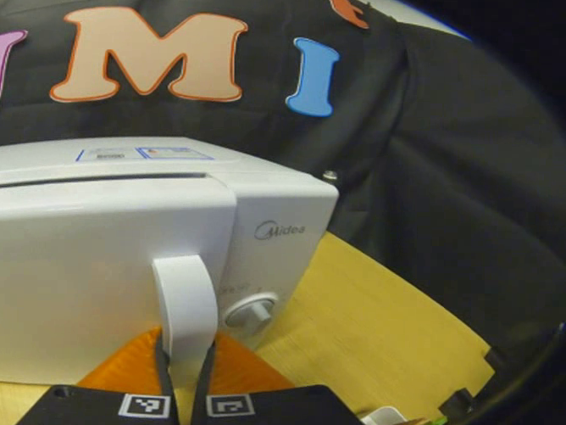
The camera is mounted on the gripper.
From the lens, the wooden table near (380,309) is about 0.398 m away.
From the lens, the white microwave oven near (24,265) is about 0.071 m away.
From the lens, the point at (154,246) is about 0.102 m away.
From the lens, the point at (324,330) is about 0.326 m away.
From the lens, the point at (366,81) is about 0.666 m away.
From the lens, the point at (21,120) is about 0.270 m away.
